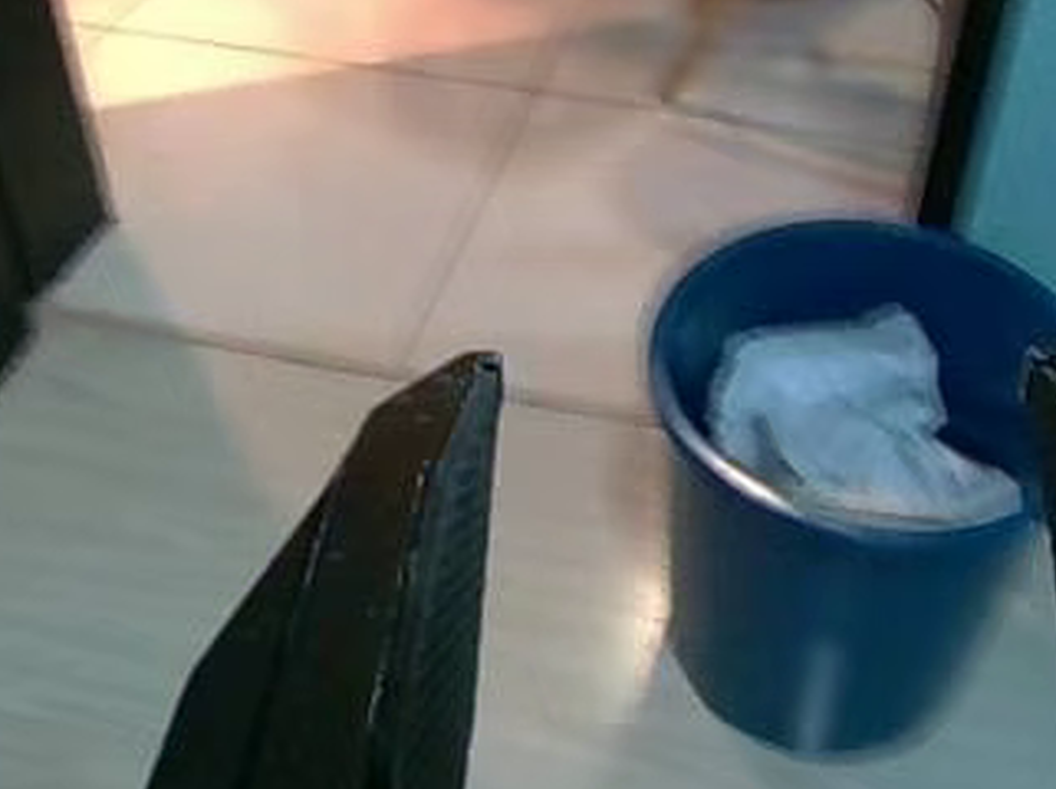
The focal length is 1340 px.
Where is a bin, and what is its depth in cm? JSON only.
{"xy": [820, 636], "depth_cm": 79.3}
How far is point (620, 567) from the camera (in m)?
1.04
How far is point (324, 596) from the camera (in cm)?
7.9
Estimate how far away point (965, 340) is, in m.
0.92
